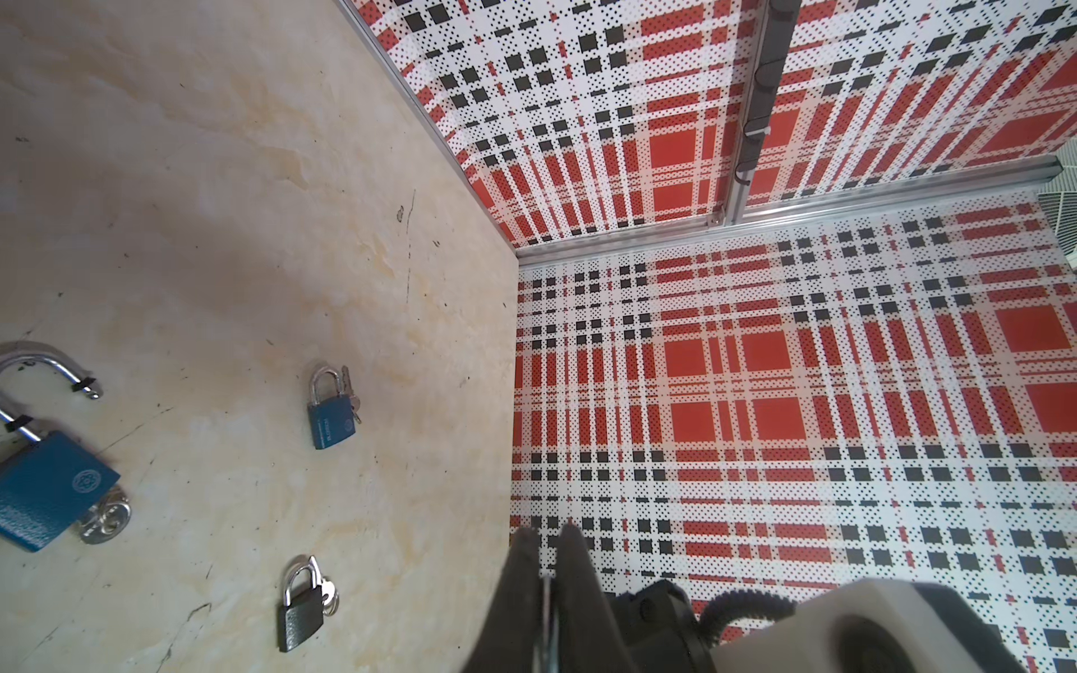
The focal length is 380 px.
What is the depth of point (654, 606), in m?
0.155
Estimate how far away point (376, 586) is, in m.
0.370
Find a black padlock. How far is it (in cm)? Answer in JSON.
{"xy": [300, 618], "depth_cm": 28.5}
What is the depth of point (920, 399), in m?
0.610
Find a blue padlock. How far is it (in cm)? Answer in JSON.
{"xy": [331, 414], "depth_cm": 32.3}
